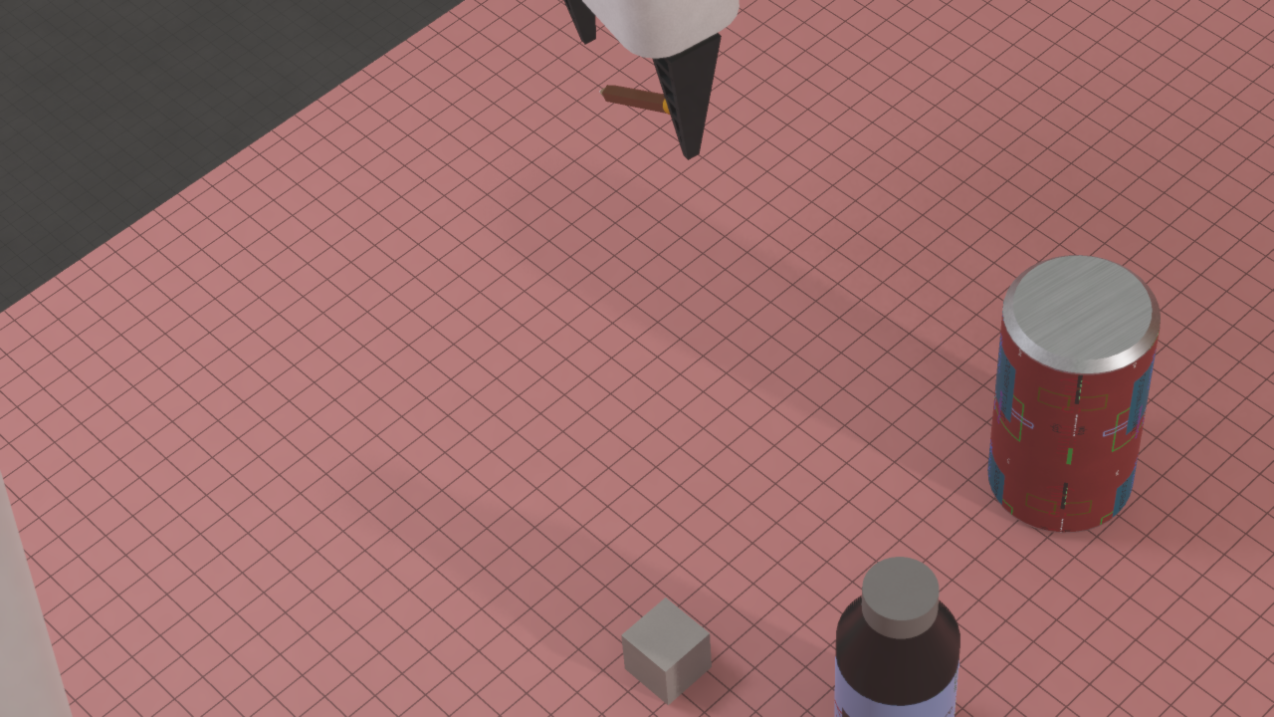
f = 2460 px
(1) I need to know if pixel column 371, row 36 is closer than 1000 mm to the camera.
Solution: no
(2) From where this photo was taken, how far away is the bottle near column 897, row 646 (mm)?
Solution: 966
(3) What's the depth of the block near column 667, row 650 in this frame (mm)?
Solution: 1053
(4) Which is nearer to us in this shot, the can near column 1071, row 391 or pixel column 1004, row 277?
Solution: can near column 1071, row 391
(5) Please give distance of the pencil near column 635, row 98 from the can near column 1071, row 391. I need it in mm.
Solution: 228
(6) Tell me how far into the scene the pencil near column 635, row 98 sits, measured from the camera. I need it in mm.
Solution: 1077
